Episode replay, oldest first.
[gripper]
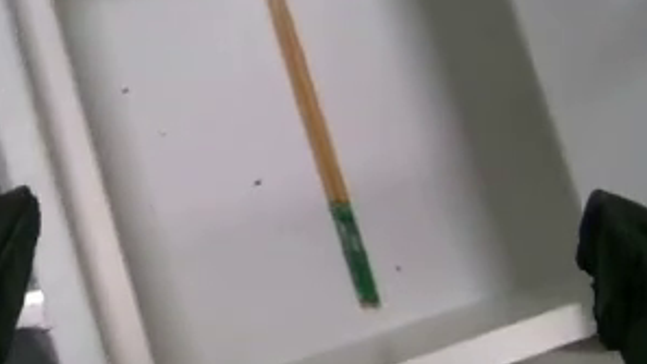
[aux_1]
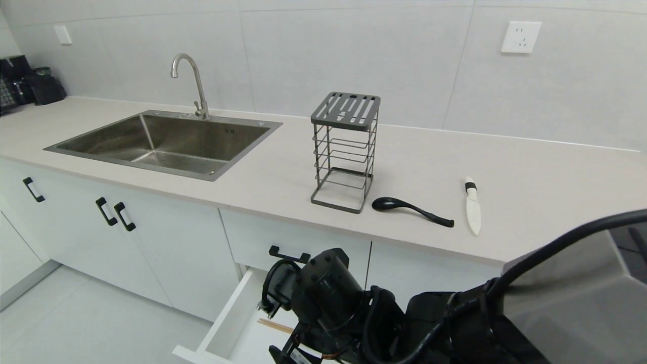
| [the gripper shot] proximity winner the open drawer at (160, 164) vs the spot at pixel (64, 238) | spot at pixel (64, 238) |
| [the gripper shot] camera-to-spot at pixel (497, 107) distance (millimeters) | 517 |
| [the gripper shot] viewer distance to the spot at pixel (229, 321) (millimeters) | 453 |
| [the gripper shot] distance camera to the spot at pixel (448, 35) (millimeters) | 518 |
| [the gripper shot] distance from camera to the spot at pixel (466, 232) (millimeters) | 496 |
